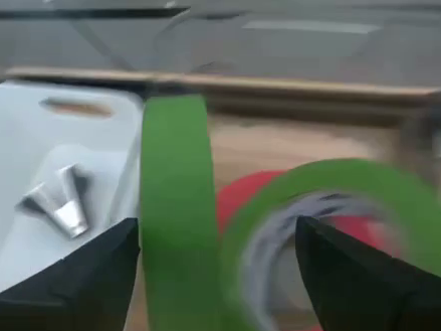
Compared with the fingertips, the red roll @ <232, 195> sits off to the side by 18 mm right.
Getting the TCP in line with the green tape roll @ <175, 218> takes 14 mm left and 9 mm up.
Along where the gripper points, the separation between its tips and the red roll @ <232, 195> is 103 mm.
